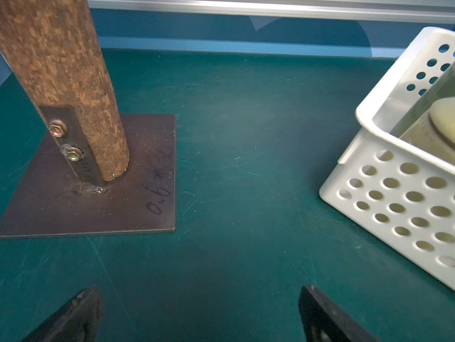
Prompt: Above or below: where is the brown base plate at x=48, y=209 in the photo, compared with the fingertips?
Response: above

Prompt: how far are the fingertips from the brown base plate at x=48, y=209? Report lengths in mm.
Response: 147 millimeters

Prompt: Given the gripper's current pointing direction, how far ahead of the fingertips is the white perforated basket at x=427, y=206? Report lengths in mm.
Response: 47 millimeters

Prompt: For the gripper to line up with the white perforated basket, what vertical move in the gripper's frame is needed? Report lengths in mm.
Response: up 11 millimeters

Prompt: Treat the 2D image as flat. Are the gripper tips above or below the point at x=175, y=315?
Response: above

